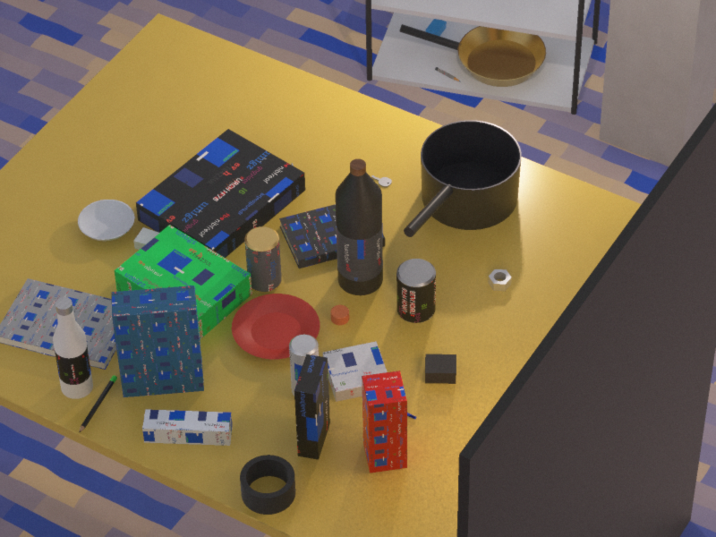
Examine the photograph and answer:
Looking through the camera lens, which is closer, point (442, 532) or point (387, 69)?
point (442, 532)

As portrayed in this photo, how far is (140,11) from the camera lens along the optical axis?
648.9 centimetres

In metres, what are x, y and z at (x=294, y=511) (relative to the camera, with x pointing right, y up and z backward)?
(-0.114, -0.433, -4.107)

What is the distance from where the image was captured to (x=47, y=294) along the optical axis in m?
4.453

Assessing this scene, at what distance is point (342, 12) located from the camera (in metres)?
6.470

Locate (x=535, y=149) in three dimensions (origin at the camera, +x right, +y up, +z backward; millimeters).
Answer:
(469, 313, -6075)

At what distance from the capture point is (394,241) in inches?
179.70

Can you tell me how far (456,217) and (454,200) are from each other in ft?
0.146

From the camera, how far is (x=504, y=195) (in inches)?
178.82

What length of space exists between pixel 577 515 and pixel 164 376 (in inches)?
32.18

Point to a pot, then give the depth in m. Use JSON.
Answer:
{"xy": [468, 176], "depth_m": 4.681}

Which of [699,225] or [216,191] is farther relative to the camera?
[216,191]

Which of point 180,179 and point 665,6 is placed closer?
point 180,179

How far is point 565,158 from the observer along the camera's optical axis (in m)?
6.050

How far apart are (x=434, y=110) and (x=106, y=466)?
1.445 metres

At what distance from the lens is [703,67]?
5.833 m

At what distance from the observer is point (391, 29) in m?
6.393

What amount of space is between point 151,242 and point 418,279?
1.774 ft
